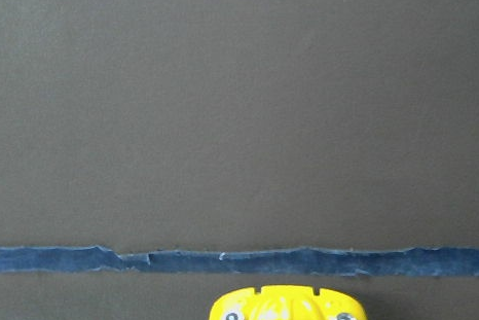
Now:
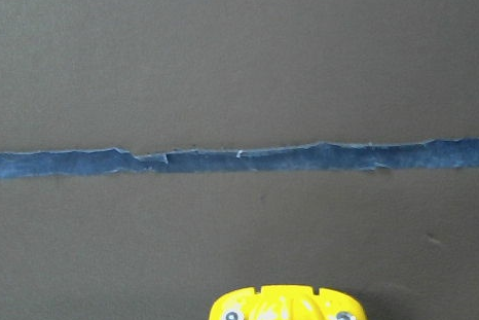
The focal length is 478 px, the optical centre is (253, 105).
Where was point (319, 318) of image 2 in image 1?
moved
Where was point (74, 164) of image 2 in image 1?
[57, 260]
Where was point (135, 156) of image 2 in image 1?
[117, 255]
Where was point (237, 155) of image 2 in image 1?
[220, 258]
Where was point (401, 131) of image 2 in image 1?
[382, 238]
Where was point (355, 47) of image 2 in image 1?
[338, 153]
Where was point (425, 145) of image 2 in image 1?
[404, 253]
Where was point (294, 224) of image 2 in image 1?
out of view
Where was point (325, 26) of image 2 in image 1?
[309, 131]
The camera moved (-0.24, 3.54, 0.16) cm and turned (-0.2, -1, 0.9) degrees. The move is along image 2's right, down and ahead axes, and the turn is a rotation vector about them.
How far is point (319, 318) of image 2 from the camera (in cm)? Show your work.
Match in image 1: it moved, so can't triangulate
Estimated depth ~ 13.0 cm
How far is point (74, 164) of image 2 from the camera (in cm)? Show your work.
Match in image 1: (57, 260)
Lens distortion: small
With the camera's turn undone = (57, 260) rotated by (0.2, 1, -0.9) degrees = (69, 260)
Parallax in y = 260 - 164 = 96 px
Pixels from centre = 260 - 105 = 155 px
Depth = (focal length * move down - pixels from centre * move ahead) / parallax = (478 * 3.54 - 155 * 0.16) / 96 = (1692.12 - 24.8) / 96 = 1667.32 / 96 = 17.4 cm
